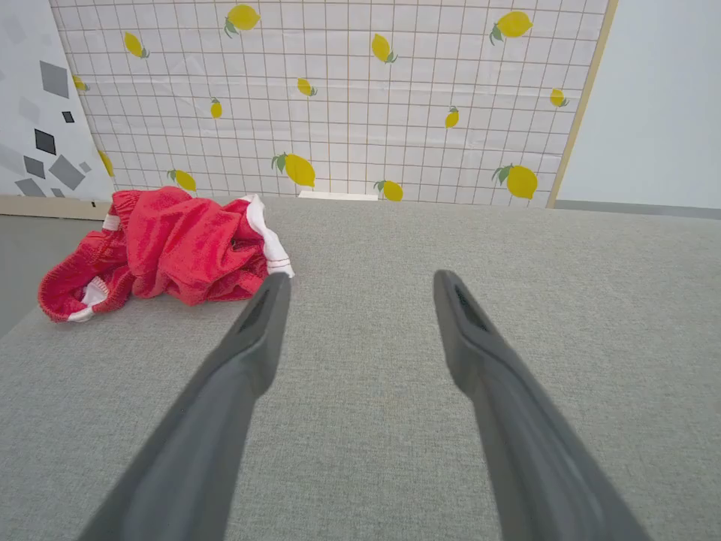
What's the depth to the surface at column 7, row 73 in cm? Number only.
85.7
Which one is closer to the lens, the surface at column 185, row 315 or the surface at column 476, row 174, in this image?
surface at column 185, row 315
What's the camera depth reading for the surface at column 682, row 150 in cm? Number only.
101.3
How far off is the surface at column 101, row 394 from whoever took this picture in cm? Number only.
24.7
